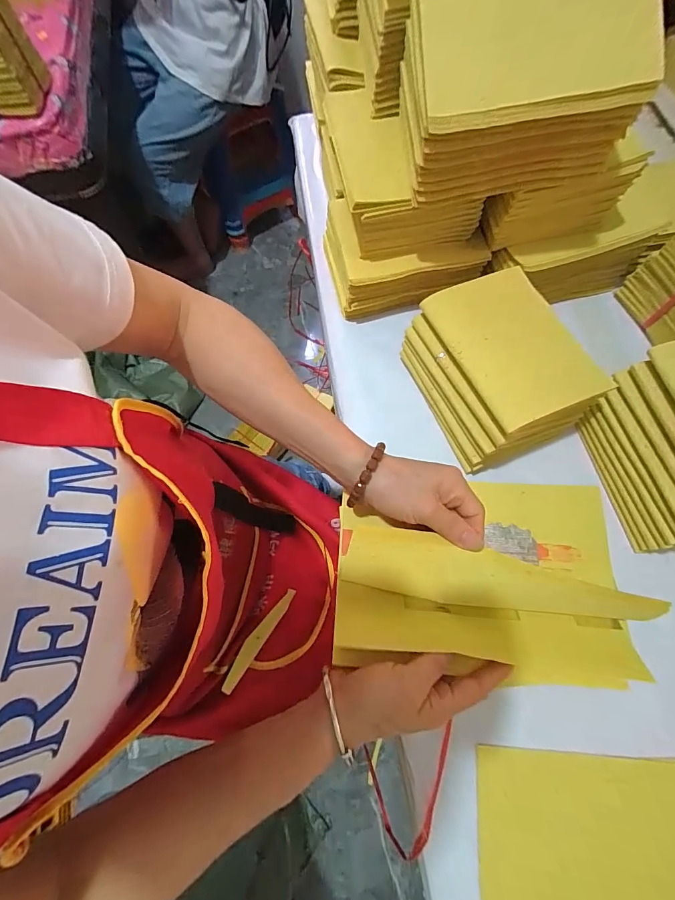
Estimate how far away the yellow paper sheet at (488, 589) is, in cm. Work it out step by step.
Edges: (336, 593), (670, 609)
Actual size ~ 26.9 cm
Size in the image = sqrt((670 - 336)**2 + (609 - 593)**2) = 334 px
Focal length ~ 380 px
Depth = focal length * actual size / size in the image = 380 * 26.9 / 334 = 30.6 cm
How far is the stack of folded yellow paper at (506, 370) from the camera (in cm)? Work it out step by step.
Edges: (457, 285), (547, 443)
Actual size ~ 18.1 cm
Size in the image = sqrt((547 - 457)**2 + (443 - 285)**2) = 182 px
Depth = focal length * actual size / size in the image = 380 * 18.1 / 182 = 37.8 cm
